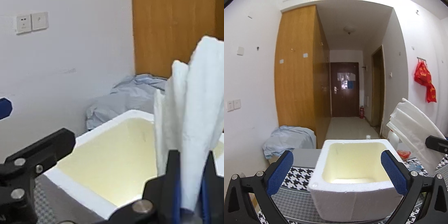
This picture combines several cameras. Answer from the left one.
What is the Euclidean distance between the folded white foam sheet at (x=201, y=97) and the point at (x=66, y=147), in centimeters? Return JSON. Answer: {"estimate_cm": 9.4}
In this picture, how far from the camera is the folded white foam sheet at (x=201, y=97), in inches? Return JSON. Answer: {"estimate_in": 4.9}
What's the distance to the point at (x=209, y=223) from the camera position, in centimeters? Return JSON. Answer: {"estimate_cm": 7.0}
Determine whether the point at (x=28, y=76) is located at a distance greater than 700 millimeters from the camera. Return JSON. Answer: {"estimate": true}
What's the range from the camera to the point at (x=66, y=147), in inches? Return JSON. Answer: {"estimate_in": 6.6}
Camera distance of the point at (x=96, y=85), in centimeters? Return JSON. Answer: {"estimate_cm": 152.3}
